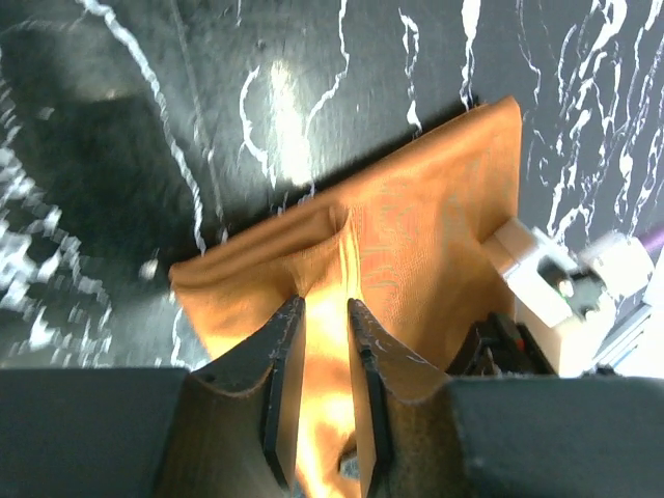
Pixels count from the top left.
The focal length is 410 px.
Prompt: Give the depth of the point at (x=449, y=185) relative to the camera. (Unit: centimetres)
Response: I'd say 19.5 centimetres.

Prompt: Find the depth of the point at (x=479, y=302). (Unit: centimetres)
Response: Somewhere near 24.2 centimetres.

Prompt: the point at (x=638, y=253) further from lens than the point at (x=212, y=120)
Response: yes

